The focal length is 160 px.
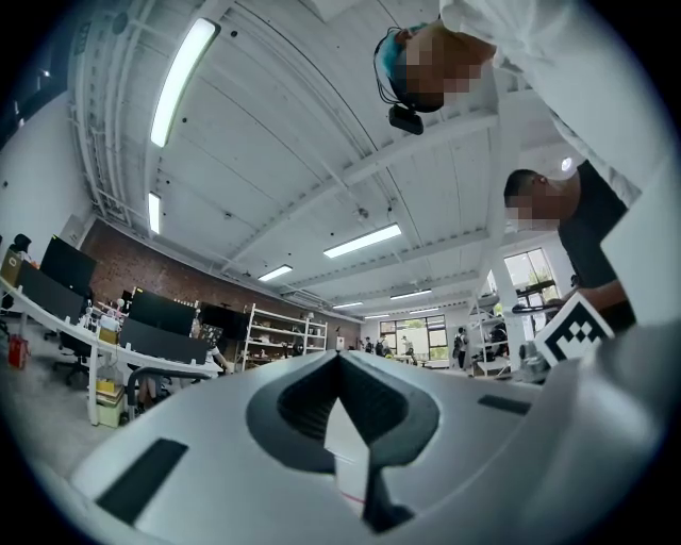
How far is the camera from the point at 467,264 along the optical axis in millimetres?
3145

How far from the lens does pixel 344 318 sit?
5207mm

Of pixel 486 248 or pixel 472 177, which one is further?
pixel 486 248

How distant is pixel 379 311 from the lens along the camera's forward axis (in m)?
4.646

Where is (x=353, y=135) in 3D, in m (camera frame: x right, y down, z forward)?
(0.122, -1.262, 1.206)

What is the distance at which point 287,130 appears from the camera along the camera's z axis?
1148 millimetres

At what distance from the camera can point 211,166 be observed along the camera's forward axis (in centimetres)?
137.5

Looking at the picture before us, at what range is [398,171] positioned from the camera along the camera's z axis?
1.511 metres

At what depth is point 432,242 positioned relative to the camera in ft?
8.537

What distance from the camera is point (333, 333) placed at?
5002 millimetres

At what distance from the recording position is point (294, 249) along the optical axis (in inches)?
119.25

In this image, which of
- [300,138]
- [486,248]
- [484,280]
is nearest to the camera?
[300,138]

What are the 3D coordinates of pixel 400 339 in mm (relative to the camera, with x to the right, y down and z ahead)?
(1776, 1947, 4394)

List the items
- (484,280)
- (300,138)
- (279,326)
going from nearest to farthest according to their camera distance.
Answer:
(300,138) → (484,280) → (279,326)

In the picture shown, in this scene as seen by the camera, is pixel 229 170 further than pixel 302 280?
No

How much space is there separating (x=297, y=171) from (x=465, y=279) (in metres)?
4.317

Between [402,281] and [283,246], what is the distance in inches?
119.98

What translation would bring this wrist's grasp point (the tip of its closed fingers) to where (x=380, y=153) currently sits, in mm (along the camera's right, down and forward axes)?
(364, -1168, 1164)

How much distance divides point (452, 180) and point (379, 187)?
2.899ft

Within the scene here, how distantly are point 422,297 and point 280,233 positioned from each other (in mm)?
4029

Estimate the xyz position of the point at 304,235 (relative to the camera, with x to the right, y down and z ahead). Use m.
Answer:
(-0.599, -0.632, 2.629)

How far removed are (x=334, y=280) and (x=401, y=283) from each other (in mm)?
1842

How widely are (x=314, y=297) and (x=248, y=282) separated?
1989 mm

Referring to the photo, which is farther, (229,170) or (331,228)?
(331,228)

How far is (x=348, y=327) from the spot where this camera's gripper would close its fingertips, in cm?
539.0

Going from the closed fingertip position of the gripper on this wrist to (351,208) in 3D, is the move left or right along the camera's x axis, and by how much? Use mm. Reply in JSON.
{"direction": "right", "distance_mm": 141}

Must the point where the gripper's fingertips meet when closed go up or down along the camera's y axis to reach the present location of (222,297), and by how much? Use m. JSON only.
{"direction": "down", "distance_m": 0.541}
